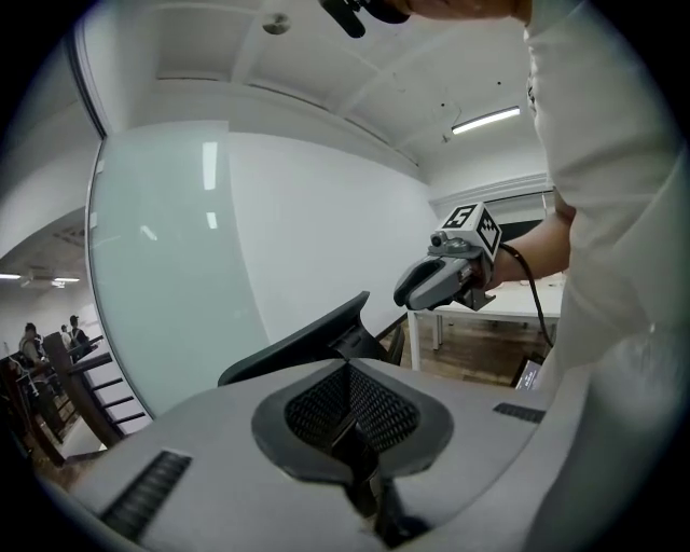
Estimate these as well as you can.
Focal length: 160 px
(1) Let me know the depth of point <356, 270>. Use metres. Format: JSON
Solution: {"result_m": 2.030}
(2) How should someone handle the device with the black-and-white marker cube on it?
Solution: Gently, without covering the markers
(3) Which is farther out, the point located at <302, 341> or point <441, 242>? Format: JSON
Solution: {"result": "point <441, 242>"}
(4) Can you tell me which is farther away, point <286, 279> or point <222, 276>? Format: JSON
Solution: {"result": "point <286, 279>"}
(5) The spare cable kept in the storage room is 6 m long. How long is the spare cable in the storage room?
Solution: 6 m
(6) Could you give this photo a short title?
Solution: Handheld gripper in a white office
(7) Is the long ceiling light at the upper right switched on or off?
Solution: On
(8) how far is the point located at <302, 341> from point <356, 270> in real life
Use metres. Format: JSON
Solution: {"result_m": 1.858}
